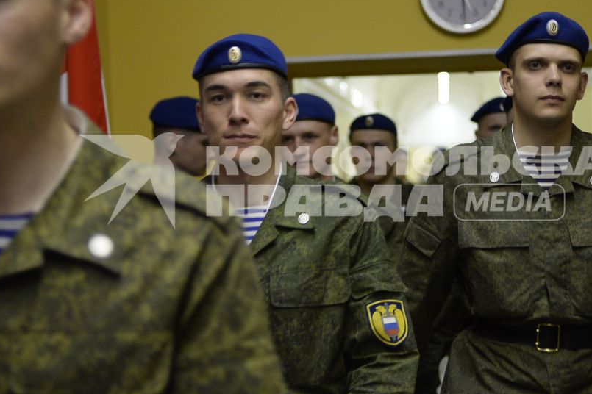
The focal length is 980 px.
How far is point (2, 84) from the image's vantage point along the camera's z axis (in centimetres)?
113

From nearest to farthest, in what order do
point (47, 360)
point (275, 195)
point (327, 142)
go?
point (47, 360) < point (275, 195) < point (327, 142)

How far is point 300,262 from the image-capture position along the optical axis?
2.23 m

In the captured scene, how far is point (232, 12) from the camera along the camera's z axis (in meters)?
6.01

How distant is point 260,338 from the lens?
1183 millimetres

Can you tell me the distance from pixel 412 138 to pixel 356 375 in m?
18.3

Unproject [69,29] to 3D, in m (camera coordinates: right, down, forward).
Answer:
(-0.28, -0.20, 1.21)

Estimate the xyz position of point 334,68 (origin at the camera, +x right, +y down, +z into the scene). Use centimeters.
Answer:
(24, -80, 609)

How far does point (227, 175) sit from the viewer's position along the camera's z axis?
2.37m

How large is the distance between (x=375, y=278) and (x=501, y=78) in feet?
3.80

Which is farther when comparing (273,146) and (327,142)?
(327,142)

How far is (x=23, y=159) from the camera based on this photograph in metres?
1.22

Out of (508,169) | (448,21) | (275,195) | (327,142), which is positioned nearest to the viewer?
(275,195)

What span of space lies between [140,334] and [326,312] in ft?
3.68

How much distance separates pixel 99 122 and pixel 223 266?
233 centimetres

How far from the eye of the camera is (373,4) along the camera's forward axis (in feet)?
19.4

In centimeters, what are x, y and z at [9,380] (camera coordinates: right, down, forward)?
(-32, 20, 111)

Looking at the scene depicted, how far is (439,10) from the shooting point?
5831 mm

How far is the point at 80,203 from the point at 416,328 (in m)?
1.82

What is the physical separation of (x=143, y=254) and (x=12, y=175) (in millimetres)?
200

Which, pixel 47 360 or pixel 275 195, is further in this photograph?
pixel 275 195

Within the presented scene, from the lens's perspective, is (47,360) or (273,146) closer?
(47,360)

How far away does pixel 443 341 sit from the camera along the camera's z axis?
9.87 ft
